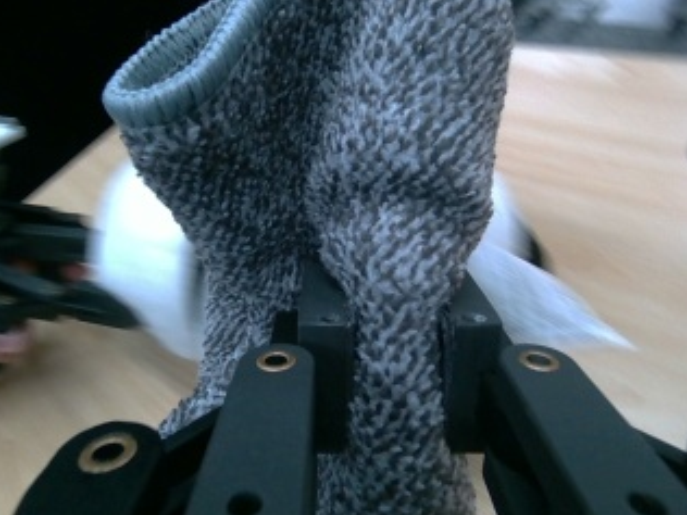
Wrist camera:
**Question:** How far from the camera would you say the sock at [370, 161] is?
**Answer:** Around 8.0 centimetres

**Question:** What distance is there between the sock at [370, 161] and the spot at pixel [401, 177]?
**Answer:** Around 0.6 centimetres

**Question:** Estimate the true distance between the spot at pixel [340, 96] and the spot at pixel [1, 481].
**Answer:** Around 33.7 centimetres

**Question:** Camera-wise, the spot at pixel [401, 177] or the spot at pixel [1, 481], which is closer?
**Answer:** The spot at pixel [401, 177]

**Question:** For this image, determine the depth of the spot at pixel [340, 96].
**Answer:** Around 8.5 centimetres

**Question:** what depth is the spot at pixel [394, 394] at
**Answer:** Around 7.7 centimetres

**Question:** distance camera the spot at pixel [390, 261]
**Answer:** Around 7.9 centimetres

